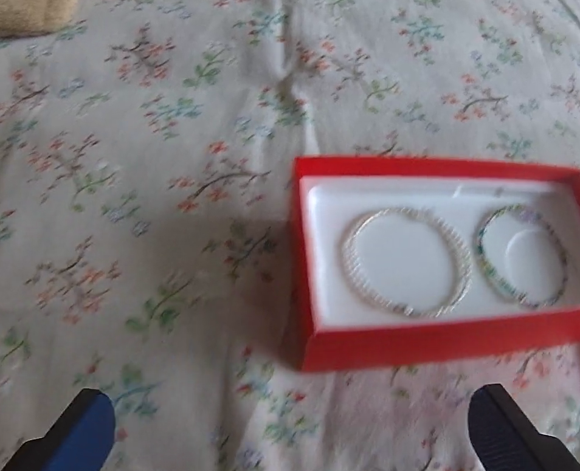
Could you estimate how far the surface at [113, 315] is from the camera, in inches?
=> The depth is 8.7 in.
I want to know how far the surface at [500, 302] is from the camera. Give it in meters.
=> 0.208 m from the camera.
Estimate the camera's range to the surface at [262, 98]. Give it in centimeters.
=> The depth is 32.0 cm.
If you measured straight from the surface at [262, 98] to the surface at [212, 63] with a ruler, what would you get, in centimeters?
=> The distance is about 5.4 cm.
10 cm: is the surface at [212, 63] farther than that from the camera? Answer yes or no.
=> yes
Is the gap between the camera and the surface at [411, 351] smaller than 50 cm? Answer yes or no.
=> yes
